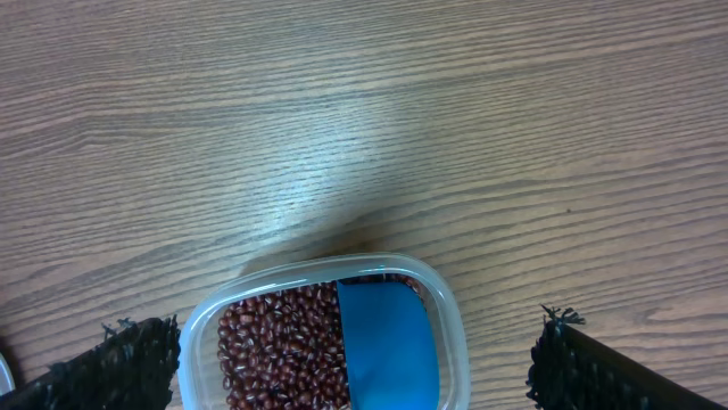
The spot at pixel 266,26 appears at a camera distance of eleven inches.
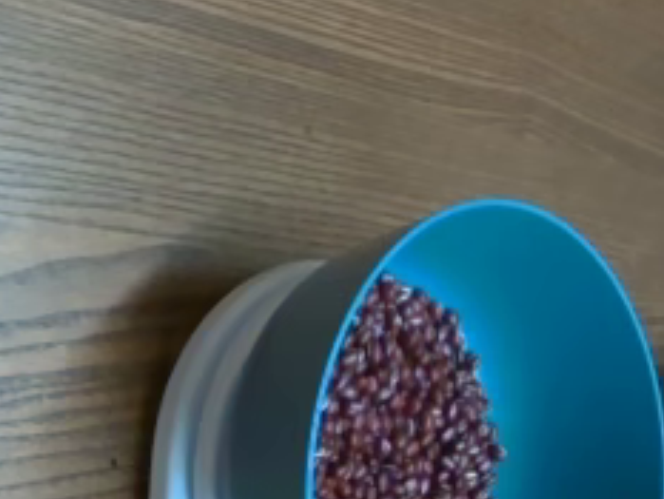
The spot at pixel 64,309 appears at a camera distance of twelve inches.
